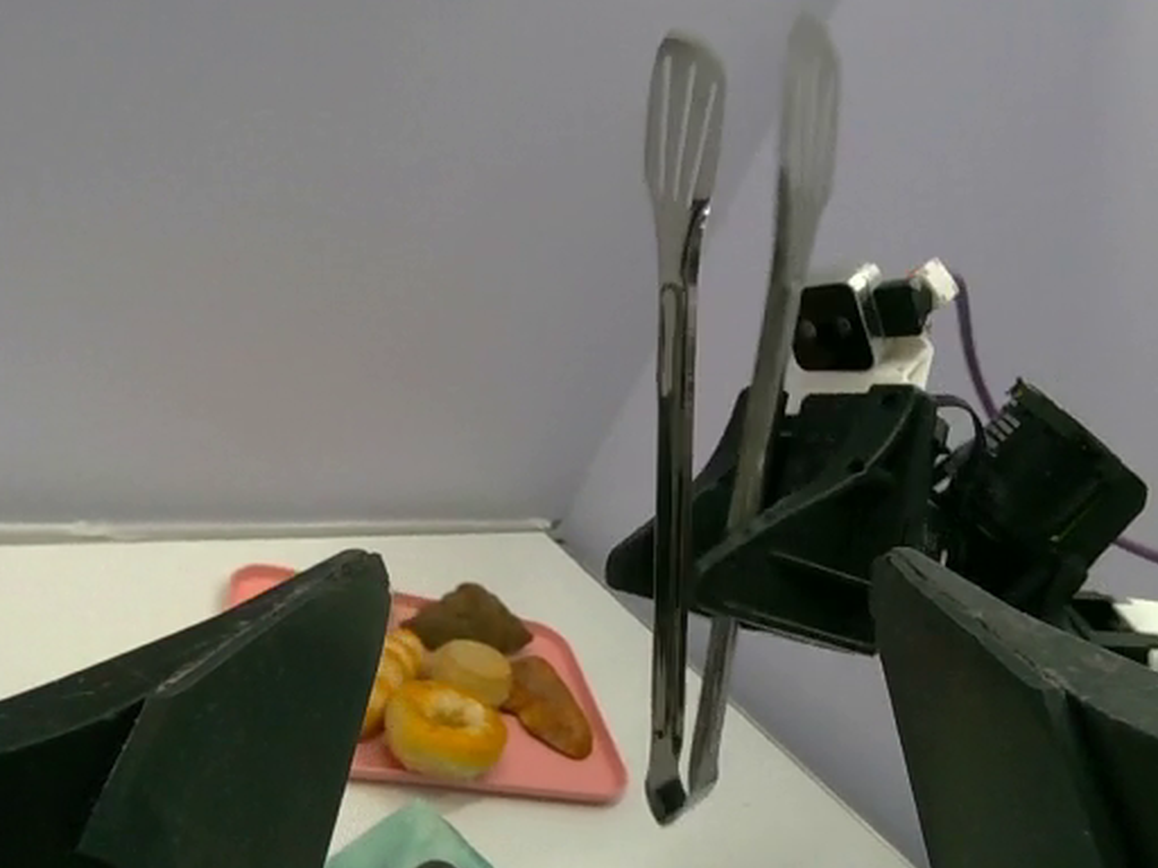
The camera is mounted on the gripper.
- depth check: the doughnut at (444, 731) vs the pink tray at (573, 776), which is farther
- the pink tray
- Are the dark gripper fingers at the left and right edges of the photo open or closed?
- Open
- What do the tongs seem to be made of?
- They seem to be made of shiny metal, perhaps stainless steel.
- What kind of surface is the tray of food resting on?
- A white tabletop
